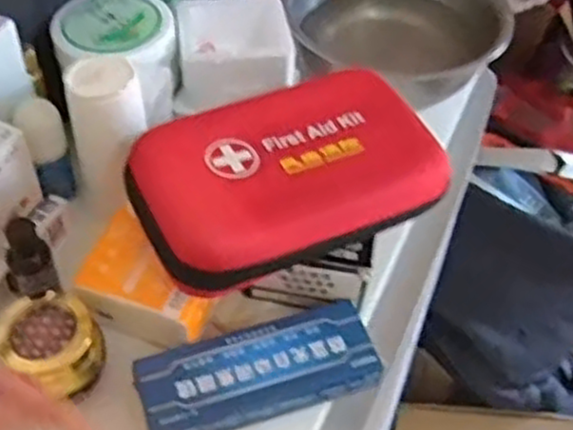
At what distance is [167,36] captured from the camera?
0.599 meters

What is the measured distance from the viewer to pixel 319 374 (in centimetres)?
49.8

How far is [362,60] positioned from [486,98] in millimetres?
134

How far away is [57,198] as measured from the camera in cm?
58.0

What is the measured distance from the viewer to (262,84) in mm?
603

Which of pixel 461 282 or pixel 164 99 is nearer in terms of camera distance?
pixel 164 99

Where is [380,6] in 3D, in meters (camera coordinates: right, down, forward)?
(0.094, -0.208, 0.756)

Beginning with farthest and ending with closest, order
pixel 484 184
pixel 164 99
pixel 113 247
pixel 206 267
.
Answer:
pixel 484 184 > pixel 164 99 > pixel 113 247 > pixel 206 267

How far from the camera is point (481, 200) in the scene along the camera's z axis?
1090 mm

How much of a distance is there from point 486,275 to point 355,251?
2.156 feet

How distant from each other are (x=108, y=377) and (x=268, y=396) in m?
0.120

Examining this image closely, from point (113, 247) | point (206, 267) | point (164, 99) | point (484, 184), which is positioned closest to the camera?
point (206, 267)

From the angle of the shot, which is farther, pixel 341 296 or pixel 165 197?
pixel 341 296

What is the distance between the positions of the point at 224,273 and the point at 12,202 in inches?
7.19

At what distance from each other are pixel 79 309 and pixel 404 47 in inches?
17.58

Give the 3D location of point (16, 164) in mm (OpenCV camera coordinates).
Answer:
(-191, -36, 534)

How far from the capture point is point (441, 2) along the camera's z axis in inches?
29.33

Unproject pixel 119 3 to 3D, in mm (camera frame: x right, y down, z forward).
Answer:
(-136, -172, 611)

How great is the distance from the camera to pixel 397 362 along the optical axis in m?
1.179

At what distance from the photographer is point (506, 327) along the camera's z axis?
1.162 meters

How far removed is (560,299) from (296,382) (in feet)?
2.488

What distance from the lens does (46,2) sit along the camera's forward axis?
0.596 meters

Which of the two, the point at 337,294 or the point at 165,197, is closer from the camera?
the point at 165,197
